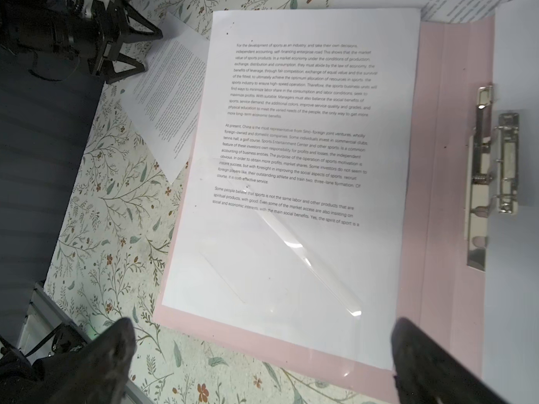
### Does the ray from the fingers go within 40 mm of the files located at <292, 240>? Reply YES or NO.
NO

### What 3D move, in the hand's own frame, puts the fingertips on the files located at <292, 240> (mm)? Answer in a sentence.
Move the gripper 30 mm to the right, 83 mm down and 156 mm forward.

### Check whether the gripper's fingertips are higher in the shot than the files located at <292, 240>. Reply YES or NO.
NO.

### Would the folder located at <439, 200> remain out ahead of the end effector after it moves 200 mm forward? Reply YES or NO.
NO

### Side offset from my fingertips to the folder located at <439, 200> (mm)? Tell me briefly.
Roughly 147 mm to the right.

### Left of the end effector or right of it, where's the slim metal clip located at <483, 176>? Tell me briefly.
Right for the slim metal clip located at <483, 176>.

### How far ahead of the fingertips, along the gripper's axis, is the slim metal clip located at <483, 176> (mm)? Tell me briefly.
Estimated 115 mm.

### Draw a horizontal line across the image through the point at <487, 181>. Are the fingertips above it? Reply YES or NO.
NO.

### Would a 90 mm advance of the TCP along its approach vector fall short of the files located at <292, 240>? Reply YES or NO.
YES

